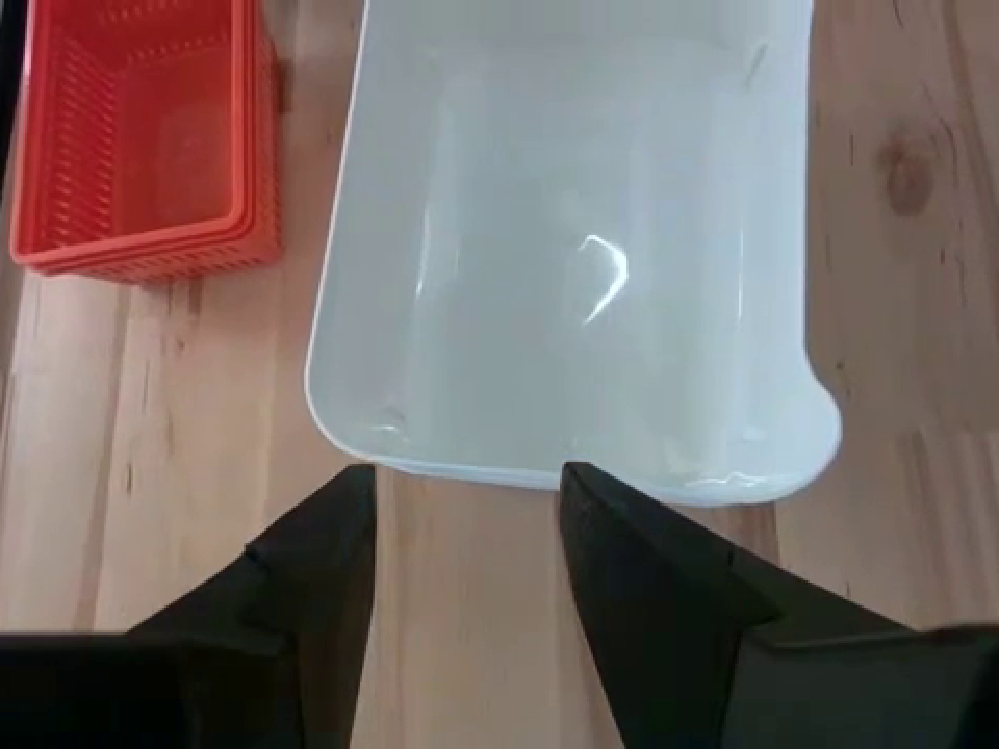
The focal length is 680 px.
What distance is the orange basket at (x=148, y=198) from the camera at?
15 inches

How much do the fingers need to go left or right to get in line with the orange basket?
Left: 6 inches

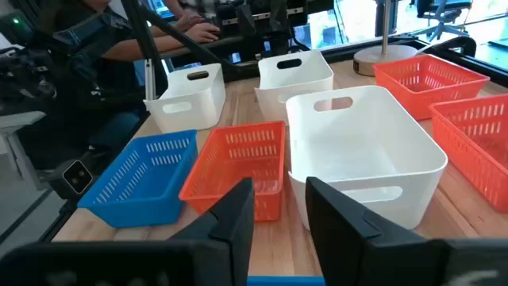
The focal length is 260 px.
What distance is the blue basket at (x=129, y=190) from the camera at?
15 inches

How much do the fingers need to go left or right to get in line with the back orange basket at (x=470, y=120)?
Right: 11 inches

